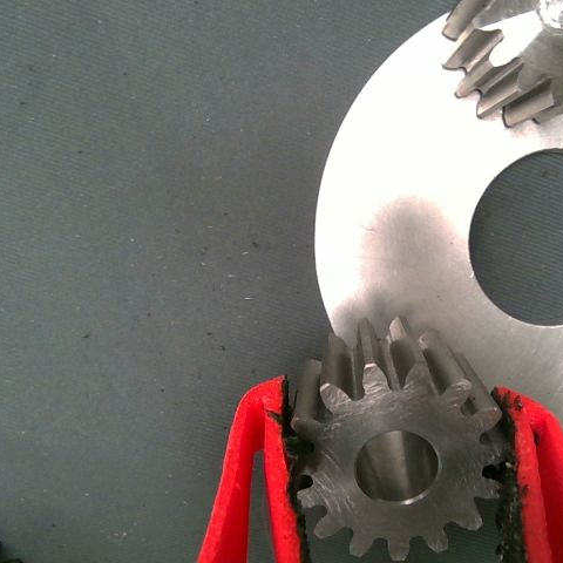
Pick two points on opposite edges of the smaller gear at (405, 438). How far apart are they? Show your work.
True size: about 3.3 cm
Endpoints: (313, 447), (498, 429)
Size in the image = sqrt((498 - 313)^2 + (447 - 429)^2) = 186 px
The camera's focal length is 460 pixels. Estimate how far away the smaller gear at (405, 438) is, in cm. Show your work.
Distance from the camera = focal length * true size / size in the image = 460 * 3.3 / 186 = 8.2 cm
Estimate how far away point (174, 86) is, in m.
0.128
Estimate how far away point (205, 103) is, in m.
0.129
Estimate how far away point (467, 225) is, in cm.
13.1
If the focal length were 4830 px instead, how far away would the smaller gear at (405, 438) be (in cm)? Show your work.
Distance from the camera = focal length * true size / size in the image = 4830 * 3.3 / 186 = 85.7 cm
